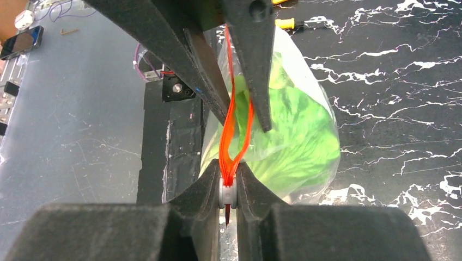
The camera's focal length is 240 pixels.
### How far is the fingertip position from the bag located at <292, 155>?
0.058 metres.

